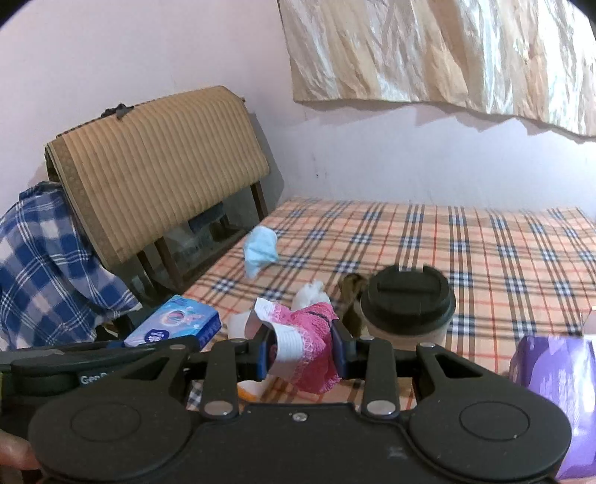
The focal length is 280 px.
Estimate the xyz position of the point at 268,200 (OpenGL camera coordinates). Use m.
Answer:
(-0.168, 0.312, -1.387)

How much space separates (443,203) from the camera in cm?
97.8

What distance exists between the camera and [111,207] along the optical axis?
2.170ft

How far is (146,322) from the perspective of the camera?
198 mm

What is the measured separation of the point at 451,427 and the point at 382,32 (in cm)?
109.7

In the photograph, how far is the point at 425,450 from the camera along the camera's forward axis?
1.58 inches

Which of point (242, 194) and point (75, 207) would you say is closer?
point (75, 207)

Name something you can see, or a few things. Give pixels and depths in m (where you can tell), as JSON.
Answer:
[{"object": "purple pack", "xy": [555, 376]}, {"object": "black lid", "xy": [408, 305], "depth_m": 0.208}]

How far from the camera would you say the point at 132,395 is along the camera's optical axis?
0.178ft

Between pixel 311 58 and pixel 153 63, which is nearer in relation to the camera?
pixel 311 58

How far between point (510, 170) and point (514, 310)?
0.772m

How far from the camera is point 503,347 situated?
260 mm

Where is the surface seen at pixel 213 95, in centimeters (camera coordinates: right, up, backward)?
(-34.3, 64.8, -89.9)

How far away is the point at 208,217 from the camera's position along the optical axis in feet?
3.262

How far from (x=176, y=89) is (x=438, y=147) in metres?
1.370

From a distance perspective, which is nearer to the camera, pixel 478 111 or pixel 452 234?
pixel 452 234

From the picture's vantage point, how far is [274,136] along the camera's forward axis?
1.170 meters

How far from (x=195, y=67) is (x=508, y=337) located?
1590mm
